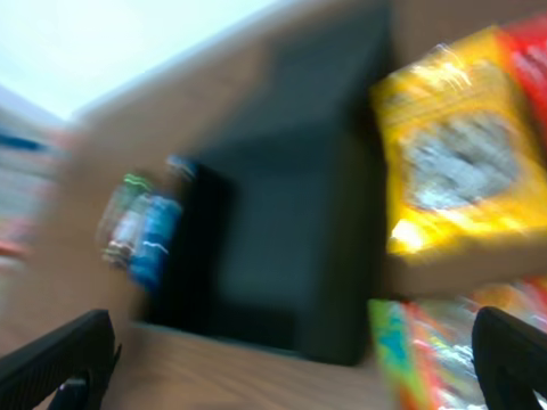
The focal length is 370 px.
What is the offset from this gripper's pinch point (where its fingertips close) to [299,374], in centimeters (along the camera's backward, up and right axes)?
(-20.6, -10.4, 1.8)

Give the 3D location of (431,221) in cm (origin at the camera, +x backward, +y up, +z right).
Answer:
(-25.8, -1.2, 11.2)

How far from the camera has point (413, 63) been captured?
0.351 m

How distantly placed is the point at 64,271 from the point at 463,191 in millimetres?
655

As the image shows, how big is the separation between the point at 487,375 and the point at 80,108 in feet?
3.721

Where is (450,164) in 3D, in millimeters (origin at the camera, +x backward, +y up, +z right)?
(-262, 29, 128)

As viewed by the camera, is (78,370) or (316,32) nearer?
(78,370)

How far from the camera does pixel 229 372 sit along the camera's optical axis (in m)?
0.346

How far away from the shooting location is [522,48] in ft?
0.868

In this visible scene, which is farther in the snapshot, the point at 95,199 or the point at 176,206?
the point at 95,199

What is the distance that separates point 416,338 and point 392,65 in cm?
26.4

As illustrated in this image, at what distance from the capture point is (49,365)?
0.075 meters

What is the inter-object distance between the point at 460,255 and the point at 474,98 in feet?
0.387

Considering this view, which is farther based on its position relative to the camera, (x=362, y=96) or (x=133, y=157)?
(x=133, y=157)

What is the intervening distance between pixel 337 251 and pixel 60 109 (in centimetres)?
106.5

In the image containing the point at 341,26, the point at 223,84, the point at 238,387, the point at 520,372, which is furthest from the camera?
the point at 223,84

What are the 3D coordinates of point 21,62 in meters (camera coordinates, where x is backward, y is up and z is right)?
(-0.910, 0.347, -0.611)

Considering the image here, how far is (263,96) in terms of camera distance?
16.07 inches

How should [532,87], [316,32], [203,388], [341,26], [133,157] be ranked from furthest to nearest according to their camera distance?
[133,157], [316,32], [341,26], [203,388], [532,87]

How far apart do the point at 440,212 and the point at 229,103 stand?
0.363 metres

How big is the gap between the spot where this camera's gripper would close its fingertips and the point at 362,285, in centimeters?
20.5

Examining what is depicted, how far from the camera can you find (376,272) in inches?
11.52

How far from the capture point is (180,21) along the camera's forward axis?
0.669 m

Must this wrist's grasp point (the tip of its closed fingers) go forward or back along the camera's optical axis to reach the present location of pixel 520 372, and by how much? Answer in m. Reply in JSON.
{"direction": "back", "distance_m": 0.023}

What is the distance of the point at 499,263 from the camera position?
0.785 feet

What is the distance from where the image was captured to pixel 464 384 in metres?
0.206

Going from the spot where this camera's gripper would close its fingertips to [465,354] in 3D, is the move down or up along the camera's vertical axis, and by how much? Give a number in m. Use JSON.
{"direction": "down", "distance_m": 0.054}
